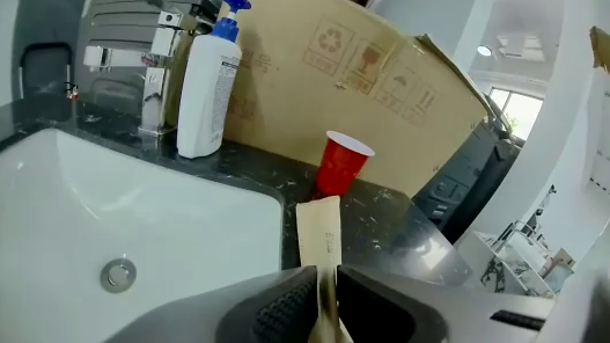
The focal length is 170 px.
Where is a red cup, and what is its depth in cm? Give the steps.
Pixel: (340, 165)
Edges: (321, 162), (359, 171)
Size in the image = √((359 − 321)² + (171 − 162)²) = 39 px
Actual size ≈ 5.3 cm
Distance = focal length × actual size / size in the image = 170 × 5.3 / 39 = 23.1 cm
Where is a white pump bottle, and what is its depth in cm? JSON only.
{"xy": [207, 86], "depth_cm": 16.1}
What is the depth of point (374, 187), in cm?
35.0
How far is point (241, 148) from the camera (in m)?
0.264
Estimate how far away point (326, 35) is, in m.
0.196
